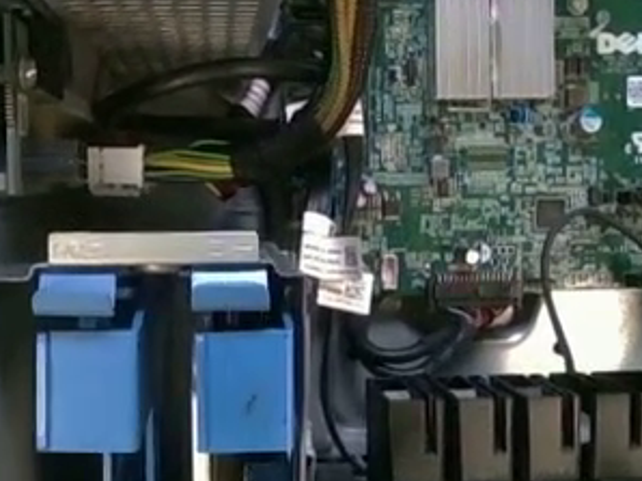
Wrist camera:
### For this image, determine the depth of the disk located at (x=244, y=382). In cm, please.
18 centimeters

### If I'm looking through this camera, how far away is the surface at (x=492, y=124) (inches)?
13 inches

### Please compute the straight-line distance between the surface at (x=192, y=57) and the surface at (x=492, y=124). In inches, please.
5 inches

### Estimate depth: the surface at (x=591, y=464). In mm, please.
261 millimeters

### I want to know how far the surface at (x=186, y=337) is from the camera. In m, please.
0.21 meters

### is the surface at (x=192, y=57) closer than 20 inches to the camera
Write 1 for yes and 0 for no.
1

